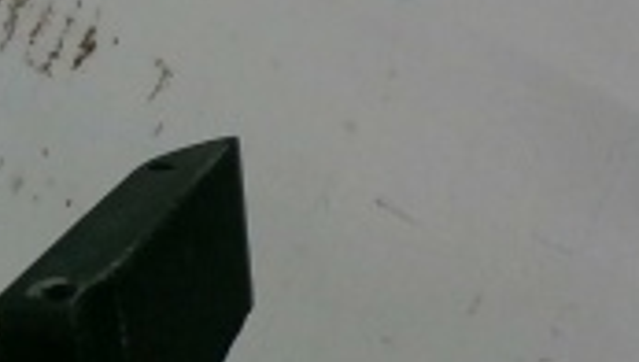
### depth check: the point at (382, 241) vs the point at (101, 46), which is farther
point at (101, 46)

### Which sits in front relative to the camera, the point at (581, 138) or the point at (112, 57)?
point at (581, 138)

### Estimate the camera's range to the point at (160, 145). Use m. Digits only.
0.293

### How far off is the point at (24, 153) from whoever took this picture (m)? Digits only.
0.312

### In this picture, how far from the camera is the point at (286, 134) (m)? Digits only.
0.278

